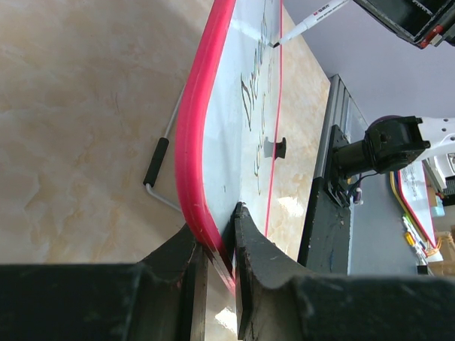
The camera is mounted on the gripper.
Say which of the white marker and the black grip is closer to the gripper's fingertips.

the black grip

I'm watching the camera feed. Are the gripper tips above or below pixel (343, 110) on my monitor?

below

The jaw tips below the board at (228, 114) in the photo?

yes

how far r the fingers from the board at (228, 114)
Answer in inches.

about 2.3 inches

